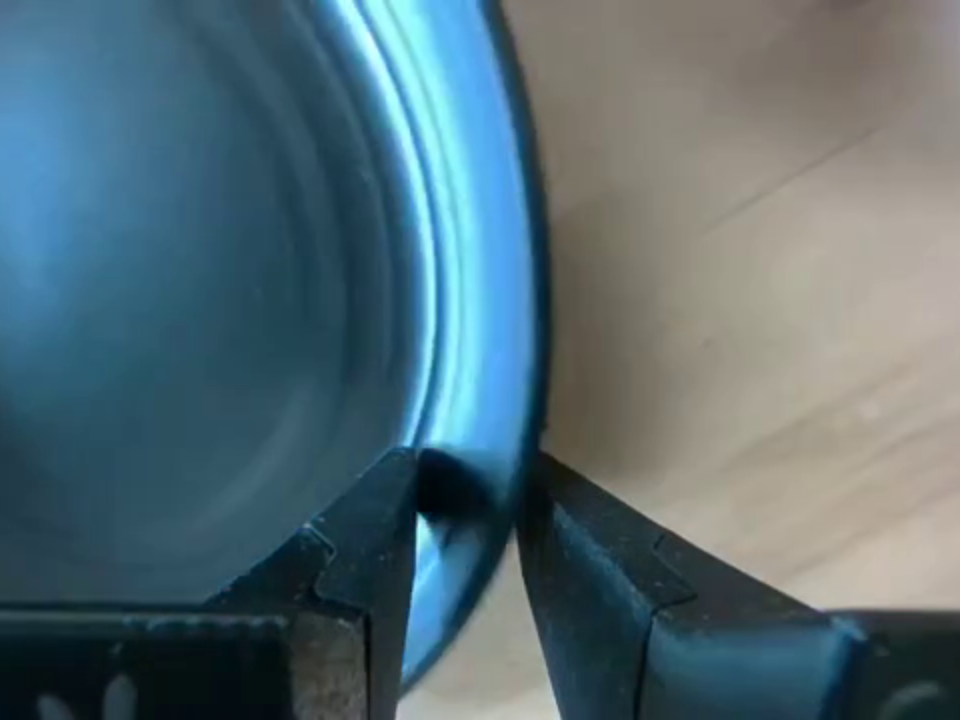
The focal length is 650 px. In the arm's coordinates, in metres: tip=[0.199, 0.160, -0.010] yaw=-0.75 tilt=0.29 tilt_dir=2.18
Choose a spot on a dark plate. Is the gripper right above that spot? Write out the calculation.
Dark plate: at (159, 241)
Going straight down, the gripper lands at: (474, 478)
Error right in the picture ≈ -0.059 m
Error up in the picture ≈ 0.038 m
Picture right, in the arm's axes = (cos(yaw), sin(yaw)) = (cos(-0.75), sin(-0.75)) = (0.732, -0.682)
Picture up, in the arm's axes = (-sin(yaw), cos(yaw)) = (0.682, 0.732)
Move = error right × picture right + error up × picture up = -0.059 × (0.732, -0.682) + 0.038 × (0.682, 0.732) = (-0.017, 0.068) m
New position = tip + move = (0.199, 0.160) + (-0.017, 0.068) = (0.182, 0.228) m
Length of the move = √((-0.017)² + 0.068²) = 0.070 m
Lined up (within 0.02 m)? 0.070 ≥ 0.02, so no
